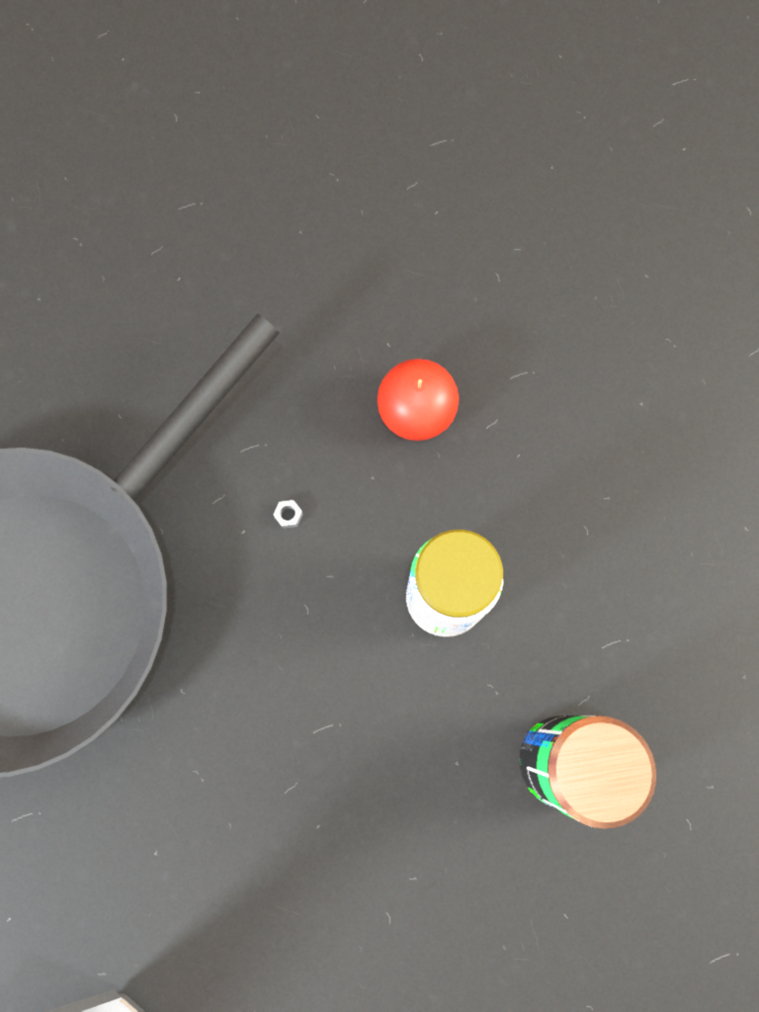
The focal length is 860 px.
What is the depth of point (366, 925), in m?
0.617
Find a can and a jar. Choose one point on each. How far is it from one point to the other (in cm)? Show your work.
Can: at (589, 769), depth ≈ 52.5 cm
Jar: at (454, 582), depth ≈ 54.9 cm
Gap across the image ≈ 13.7 cm
Depth gap = 54.9 - 52.5 = 2.4 cm
Straight-line distance = √(gap across the image² + depth gap²) = √(13.7² + 2.4²) = 13.9 cm
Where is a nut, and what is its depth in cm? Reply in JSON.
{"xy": [286, 506], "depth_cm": 68.2}
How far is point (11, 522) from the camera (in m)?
0.683
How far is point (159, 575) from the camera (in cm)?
63.4
